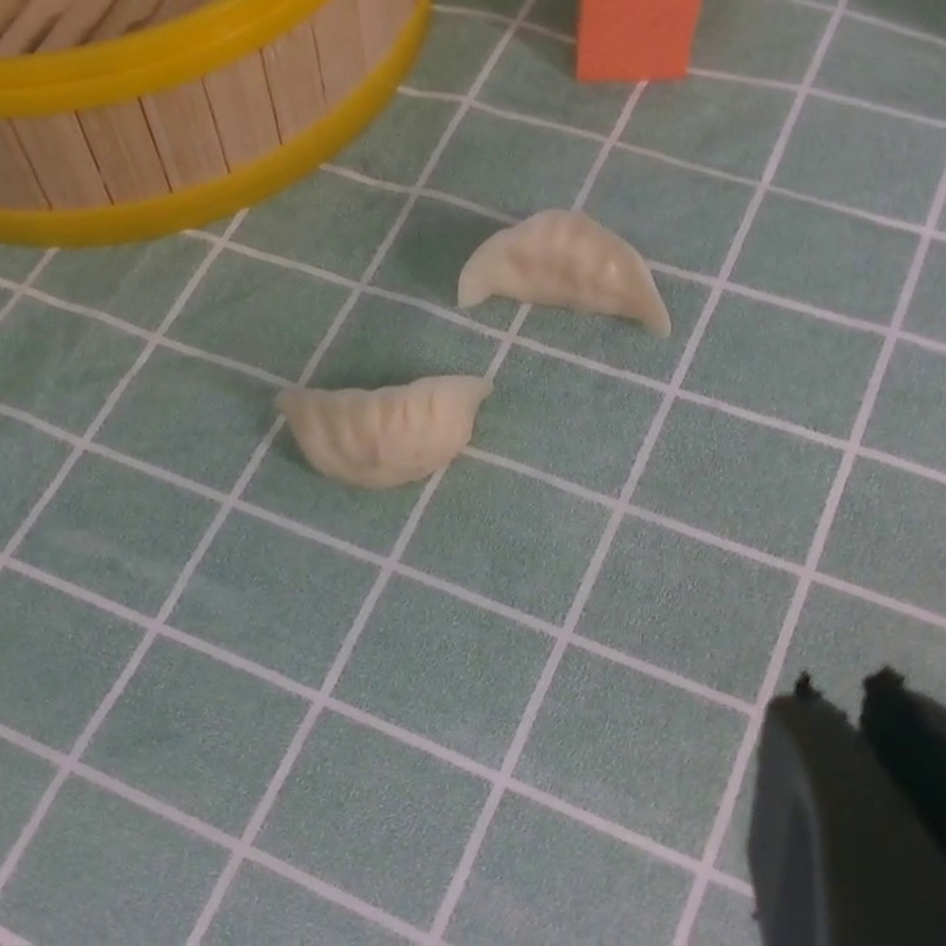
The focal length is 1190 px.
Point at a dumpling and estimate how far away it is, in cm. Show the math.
Location: (381, 435)
Opposite edges: (298, 441), (472, 427)
Size in the image = sqrt((472 - 298)^2 + (441 - 427)^2) = 175 px
Real size: about 4.7 cm
Depth = focal length * real size / size in the image = 1190 * 4.7 / 175 = 32.0 cm
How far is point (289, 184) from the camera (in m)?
0.380
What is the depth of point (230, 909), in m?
0.272
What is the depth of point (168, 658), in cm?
30.3
